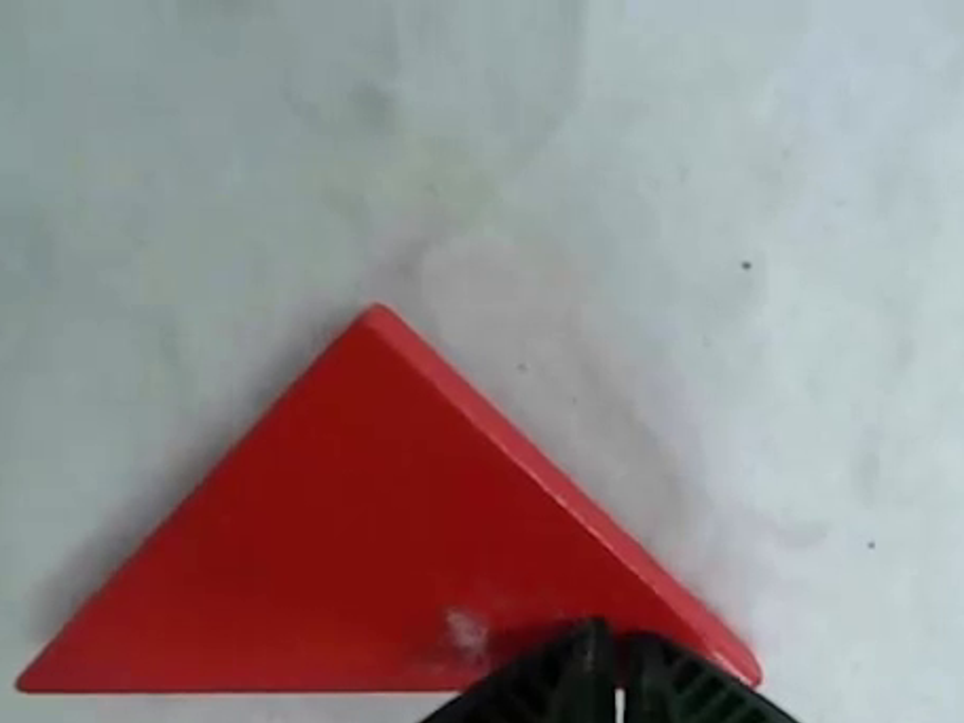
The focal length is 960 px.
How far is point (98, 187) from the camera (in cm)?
11.2
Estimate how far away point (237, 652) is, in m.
0.12
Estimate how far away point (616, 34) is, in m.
0.11
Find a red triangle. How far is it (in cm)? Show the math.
Pixel: (381, 540)
Opposite edges: (386, 309), (389, 690)
Size in pixels = √((389 - 386)² + (690 - 309)²) = 381 px
True size ≈ 5.0 cm
Distance = focal length · true size / size in pixels = 960 · 5.0 / 381 = 12.6 cm
